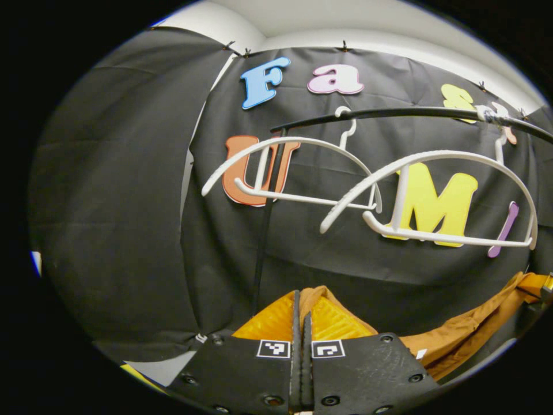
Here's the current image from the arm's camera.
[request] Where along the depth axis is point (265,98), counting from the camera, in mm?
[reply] approx. 625 mm
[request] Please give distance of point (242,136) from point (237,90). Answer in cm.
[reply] approx. 28.9 cm
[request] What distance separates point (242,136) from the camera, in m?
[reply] approx. 0.666 m
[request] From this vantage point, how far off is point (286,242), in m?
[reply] approx. 0.634 m
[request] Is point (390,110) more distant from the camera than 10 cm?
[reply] yes
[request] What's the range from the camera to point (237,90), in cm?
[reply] approx. 66.3 cm
